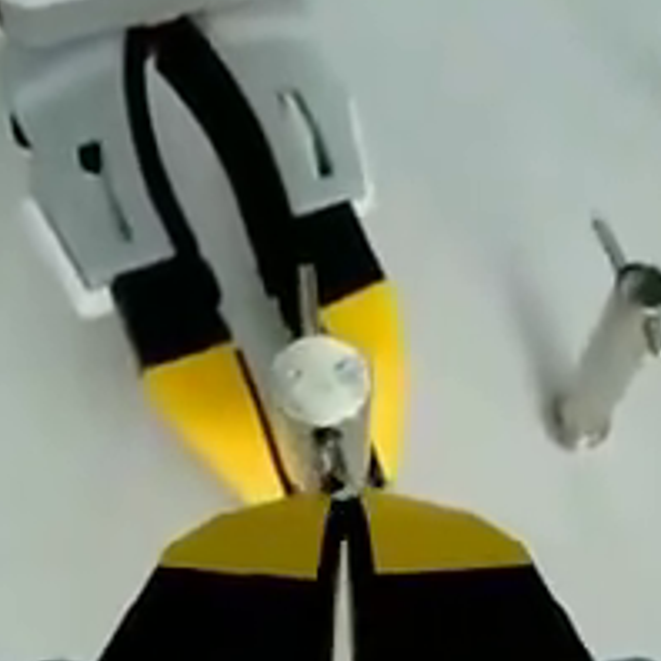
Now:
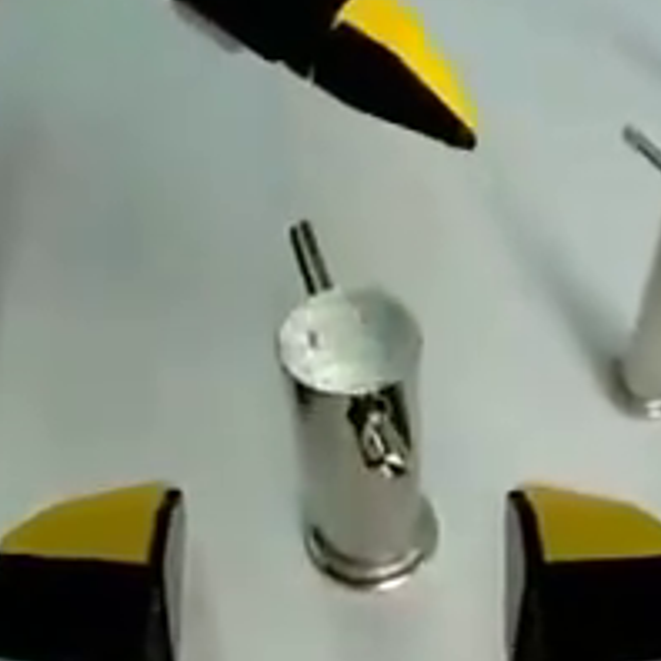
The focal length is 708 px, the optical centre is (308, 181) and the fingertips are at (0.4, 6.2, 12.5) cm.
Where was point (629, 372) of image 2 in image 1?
[566, 407]
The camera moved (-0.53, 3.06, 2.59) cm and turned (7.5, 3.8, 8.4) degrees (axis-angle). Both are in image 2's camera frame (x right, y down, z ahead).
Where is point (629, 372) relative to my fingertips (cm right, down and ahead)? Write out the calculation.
Match in image 1: (566, 407)
Lens distortion: large, but it has little effect on this depth
Without the rotation = (566, 407) rotated by (-7.5, -3.8, -8.4) degrees = (563, 468)
Parallax in y = 468 - 372 = 96 px
Pixels from centre = 468 - 181 = 287 px
Depth = (focal length * move down - pixels from centre * move ahead) / parallax = (708 * 3.06 - 287 * 2.59) / 96 = (2166.48 - 743.33) / 96 = 1423.15 / 96 = 14.8 cm
Right of the camera ~ 7.4 cm
Down from the camera ~ 4.5 cm
From the fingertips = (right, down, depth) - fingertips = (7.4, 4.5, 14.8) - (0.4, 6.2, 12.5) = (7.0, -1.7, 2.3) cm
Would closing now pinch that exact spot? no
